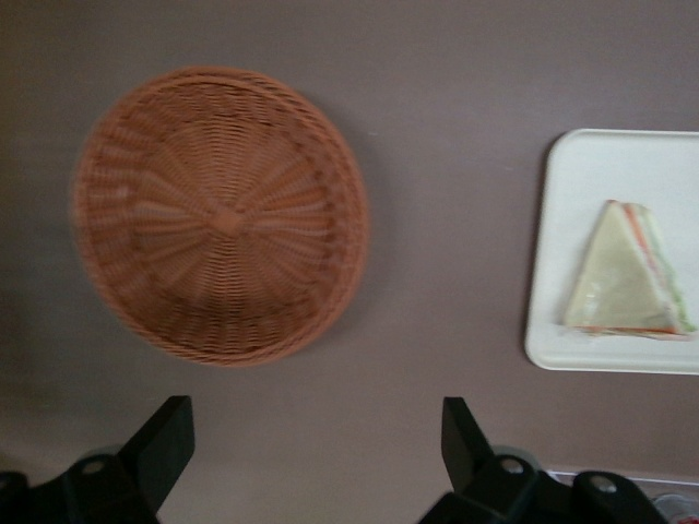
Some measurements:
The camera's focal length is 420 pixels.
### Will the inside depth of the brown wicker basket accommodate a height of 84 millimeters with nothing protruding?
No

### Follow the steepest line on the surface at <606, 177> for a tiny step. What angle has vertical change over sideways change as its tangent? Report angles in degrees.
0 deg

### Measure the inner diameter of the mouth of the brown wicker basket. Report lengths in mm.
274 millimeters

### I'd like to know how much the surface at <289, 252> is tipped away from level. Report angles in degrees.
0 deg

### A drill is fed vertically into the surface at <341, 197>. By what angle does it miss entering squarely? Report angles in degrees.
62 deg

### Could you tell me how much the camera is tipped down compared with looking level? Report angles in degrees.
78 deg

